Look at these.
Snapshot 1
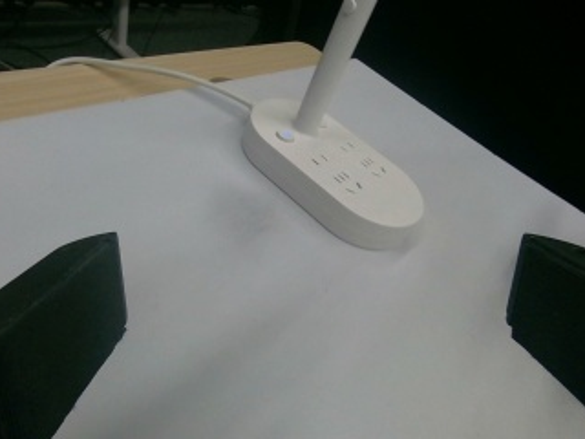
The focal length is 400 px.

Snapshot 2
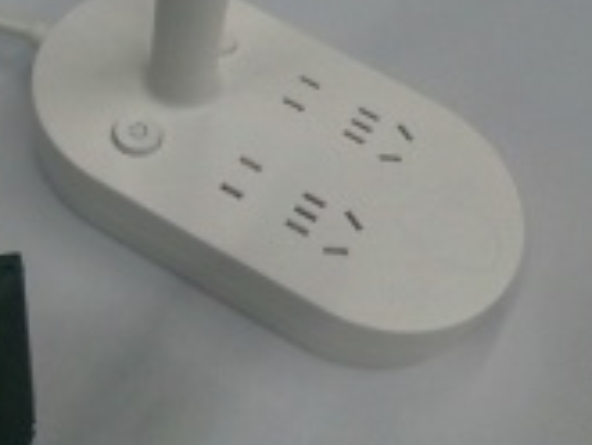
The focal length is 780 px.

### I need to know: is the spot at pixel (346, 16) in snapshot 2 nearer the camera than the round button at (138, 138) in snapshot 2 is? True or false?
false

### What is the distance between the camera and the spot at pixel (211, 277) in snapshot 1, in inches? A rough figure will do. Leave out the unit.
10

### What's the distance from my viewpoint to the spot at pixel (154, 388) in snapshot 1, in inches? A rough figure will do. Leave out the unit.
8

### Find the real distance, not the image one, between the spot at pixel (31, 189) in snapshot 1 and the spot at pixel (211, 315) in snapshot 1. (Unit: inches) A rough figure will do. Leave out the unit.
6

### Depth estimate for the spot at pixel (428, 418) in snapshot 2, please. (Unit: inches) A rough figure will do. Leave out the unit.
10

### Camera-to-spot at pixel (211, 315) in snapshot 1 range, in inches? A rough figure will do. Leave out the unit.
9

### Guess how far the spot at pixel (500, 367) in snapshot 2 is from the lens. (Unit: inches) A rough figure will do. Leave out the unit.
11

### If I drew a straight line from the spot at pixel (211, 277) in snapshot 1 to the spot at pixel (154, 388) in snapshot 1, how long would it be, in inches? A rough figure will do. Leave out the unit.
3

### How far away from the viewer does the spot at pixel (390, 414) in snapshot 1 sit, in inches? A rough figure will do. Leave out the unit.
9

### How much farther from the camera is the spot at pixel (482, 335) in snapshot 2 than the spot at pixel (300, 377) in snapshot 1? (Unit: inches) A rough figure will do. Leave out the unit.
2

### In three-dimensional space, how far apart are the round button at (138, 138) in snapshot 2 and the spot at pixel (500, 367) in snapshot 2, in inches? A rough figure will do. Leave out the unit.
6

